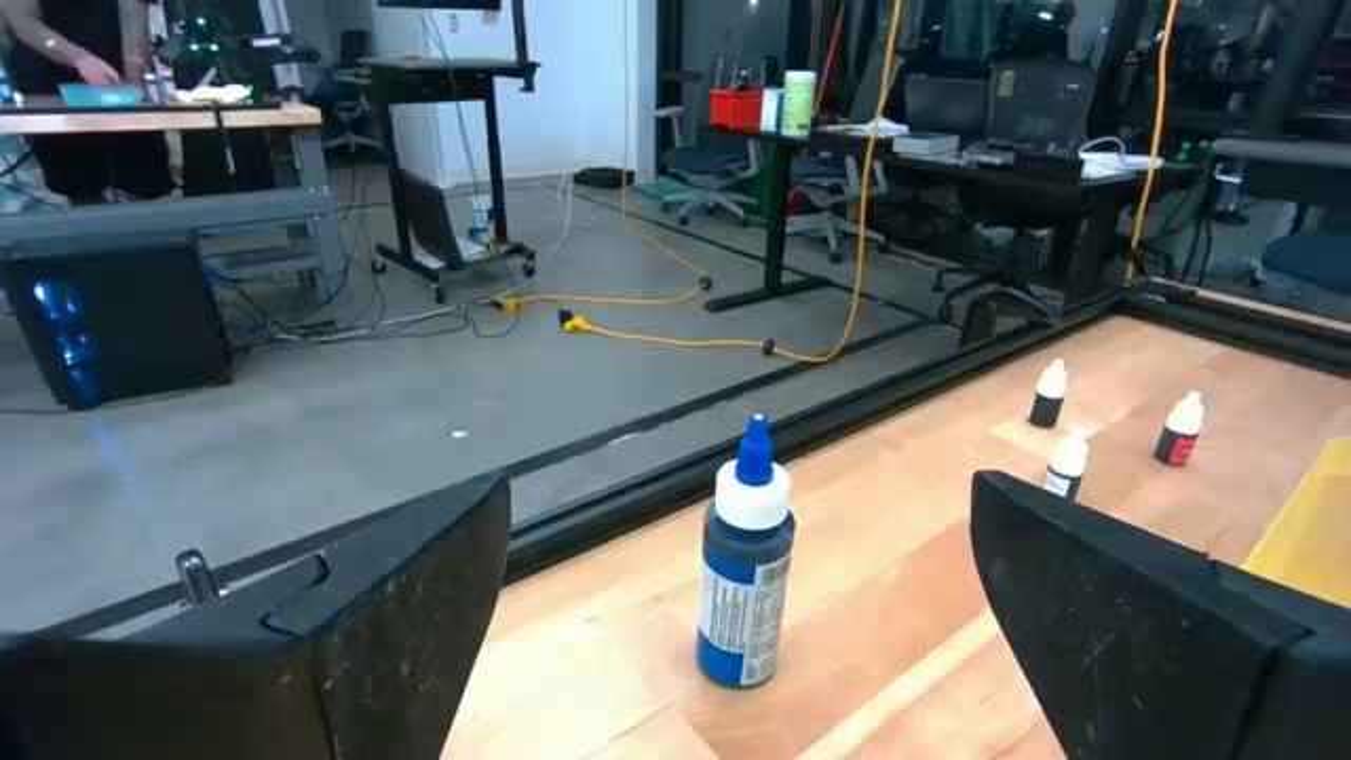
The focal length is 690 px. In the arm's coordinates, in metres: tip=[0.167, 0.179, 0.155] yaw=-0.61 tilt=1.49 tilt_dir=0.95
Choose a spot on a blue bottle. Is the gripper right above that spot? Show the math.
Blue bottle: pixel (744, 571)
Spot straight below the gripper: below the image
Gap right in the image ~ 0.018 m
Gap up in the image ~ 0.107 m
Image right, in the arm's axes = (cos(yaw), sin(yaw)) = (cos(-0.61), sin(-0.61)) = (0.820, -0.573)
Image up, in the arm's axes = (-sin(yaw), cos(yaw)) = (0.573, 0.820)
Move = gap right * image right + gap up * image up = 0.018 * (0.820, -0.573) + 0.107 * (0.573, 0.820) = (0.076, 0.077) m
Target = tip + move = (0.167, 0.179) + (0.076, 0.077) = (0.243, 0.256) m
Length of the move = sqrt(0.076**2 + 0.077**2) = 0.108 m
Lined up (within 0.02 m)? 0.108 >= 0.02, so no
